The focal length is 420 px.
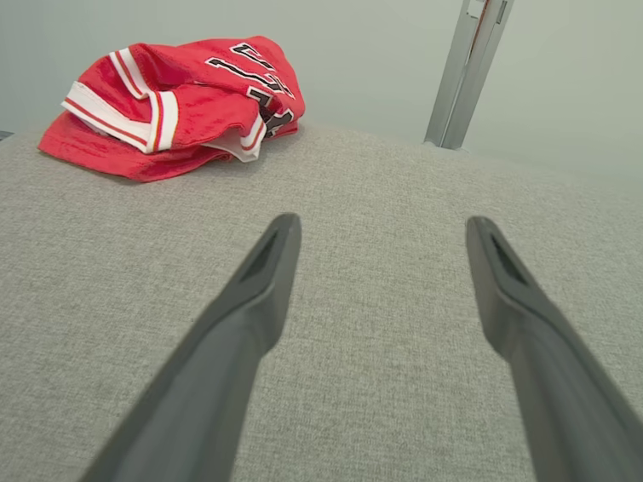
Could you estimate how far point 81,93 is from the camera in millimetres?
329

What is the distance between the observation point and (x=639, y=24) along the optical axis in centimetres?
56.8

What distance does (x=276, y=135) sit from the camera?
0.394 metres

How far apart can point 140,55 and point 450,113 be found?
1.767 ft

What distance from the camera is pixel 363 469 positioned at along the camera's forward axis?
182 mm

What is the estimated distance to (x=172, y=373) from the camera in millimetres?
66

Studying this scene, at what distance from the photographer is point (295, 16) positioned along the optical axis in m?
0.662

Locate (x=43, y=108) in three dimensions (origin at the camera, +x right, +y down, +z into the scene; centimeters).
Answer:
(-54.4, -26.2, 84.8)

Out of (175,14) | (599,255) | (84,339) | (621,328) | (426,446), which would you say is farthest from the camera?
(175,14)

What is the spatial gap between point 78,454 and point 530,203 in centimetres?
35.4

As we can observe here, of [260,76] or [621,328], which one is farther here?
[260,76]

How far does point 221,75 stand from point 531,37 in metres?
0.540

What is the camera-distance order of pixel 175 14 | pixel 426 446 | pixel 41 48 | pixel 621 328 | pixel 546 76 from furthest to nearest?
pixel 41 48, pixel 175 14, pixel 546 76, pixel 621 328, pixel 426 446

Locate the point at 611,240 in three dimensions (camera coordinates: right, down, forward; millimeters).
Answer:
(243, 0, 323)

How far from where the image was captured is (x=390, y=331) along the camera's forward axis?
0.231 metres

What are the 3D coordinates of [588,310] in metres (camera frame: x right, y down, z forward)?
(0.174, 0.046, 0.257)

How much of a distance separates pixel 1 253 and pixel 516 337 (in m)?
0.281

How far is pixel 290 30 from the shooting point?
0.677 meters

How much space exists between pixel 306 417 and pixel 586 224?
0.292 meters

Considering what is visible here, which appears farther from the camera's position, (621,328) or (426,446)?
(621,328)

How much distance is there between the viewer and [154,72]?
0.344m
